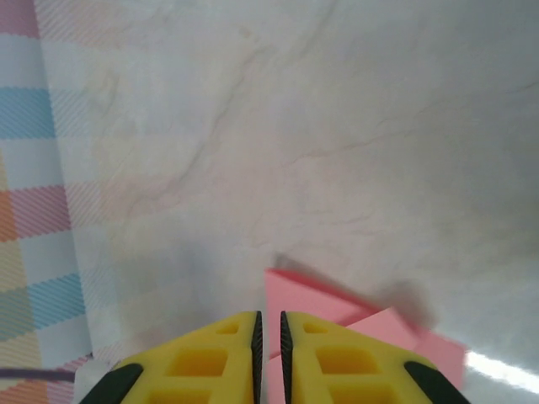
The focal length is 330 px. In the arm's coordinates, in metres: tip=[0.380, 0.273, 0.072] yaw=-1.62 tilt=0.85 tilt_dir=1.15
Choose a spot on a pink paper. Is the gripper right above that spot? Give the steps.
Pink paper: pixel (384, 326)
Where the gripper would land: (382, 269)
Offset right in the picture: about 0.004 m
Offset up in the picture: about -0.023 m
Picture right, in the arm's axes = (cos(yaw), sin(yaw)) = (cos(-1.62), sin(-1.62)) = (-0.049, -0.999)
Picture up, in the arm's axes = (-sin(yaw), cos(yaw)) = (0.999, -0.049)
Move = offset right * picture right + offset up * picture up = 0.004 * (-0.049, -0.999) + (-0.023) * (0.999, -0.049) = (-0.023, -0.003) m
Goal = tip + move = (0.380, 0.273) + (-0.023, -0.003) = (0.357, 0.270) m
Distance to move = sqrt((-0.023)^2 + (-0.003)^2) = 0.023 m
Lined up (within 0.02 m)? 0.023 >= 0.02, so no
